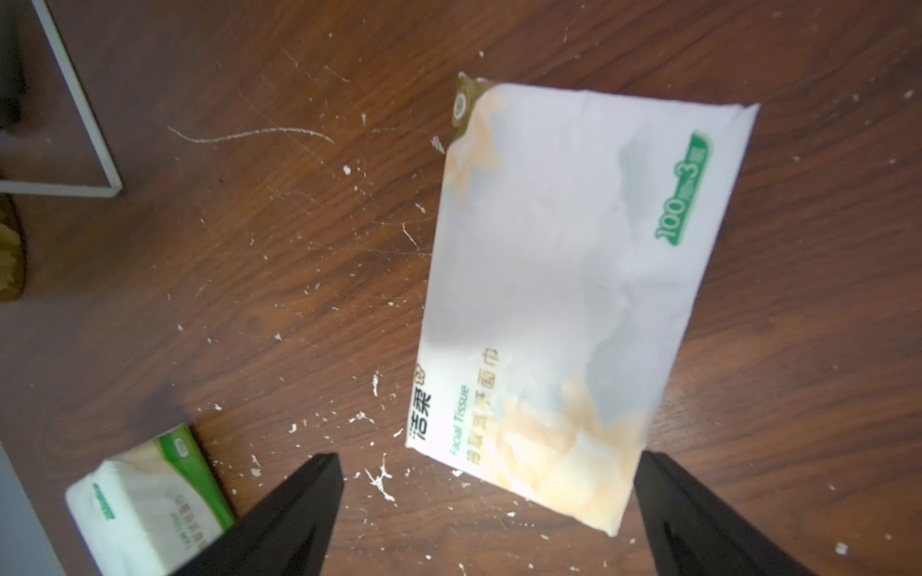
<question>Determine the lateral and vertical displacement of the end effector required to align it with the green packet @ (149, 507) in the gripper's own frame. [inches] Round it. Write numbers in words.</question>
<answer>left: ten inches, down: six inches</answer>
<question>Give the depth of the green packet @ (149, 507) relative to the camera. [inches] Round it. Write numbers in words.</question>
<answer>ten inches</answer>
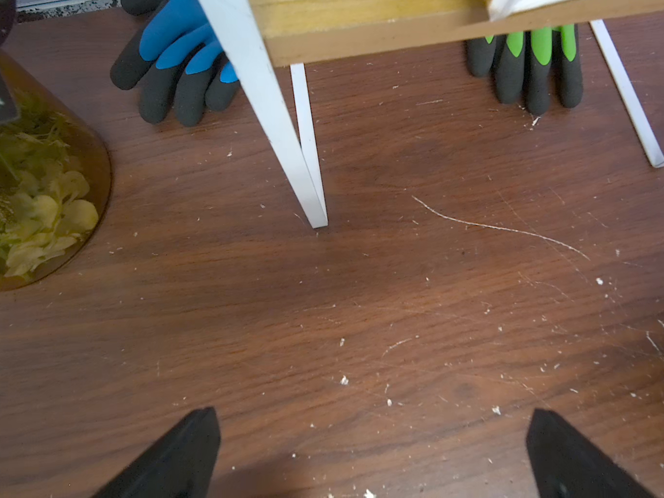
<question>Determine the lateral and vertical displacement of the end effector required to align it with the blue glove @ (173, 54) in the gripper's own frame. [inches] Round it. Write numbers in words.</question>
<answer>left: six inches, up: three inches</answer>
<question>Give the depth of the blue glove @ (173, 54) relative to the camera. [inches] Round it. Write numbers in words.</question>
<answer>ten inches</answer>
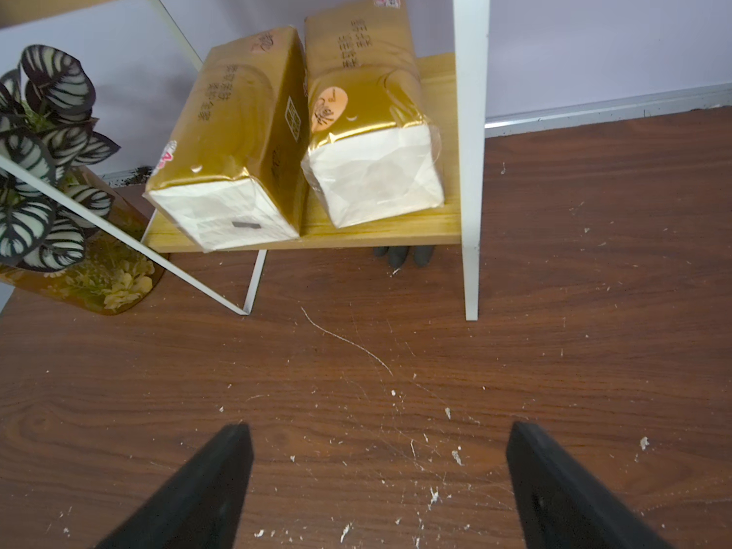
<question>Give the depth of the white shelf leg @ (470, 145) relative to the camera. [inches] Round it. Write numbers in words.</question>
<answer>six inches</answer>
